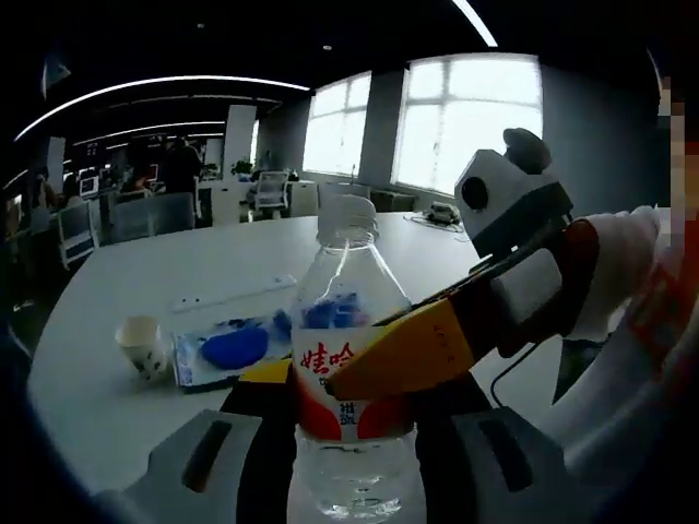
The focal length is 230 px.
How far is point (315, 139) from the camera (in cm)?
390.5
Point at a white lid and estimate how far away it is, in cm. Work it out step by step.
Location: (345, 212)
Edge pixels: (318, 220), (375, 214)
Size in the image = sqrt((375 - 318)^2 + (220 - 214)^2) = 57 px
Real size: about 2.7 cm
Depth = focal length * real size / size in the image = 230 * 2.7 / 57 = 10.9 cm
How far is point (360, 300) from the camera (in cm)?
8.8
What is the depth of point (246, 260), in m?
0.599
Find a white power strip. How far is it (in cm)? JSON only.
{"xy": [260, 286], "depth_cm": 48.7}
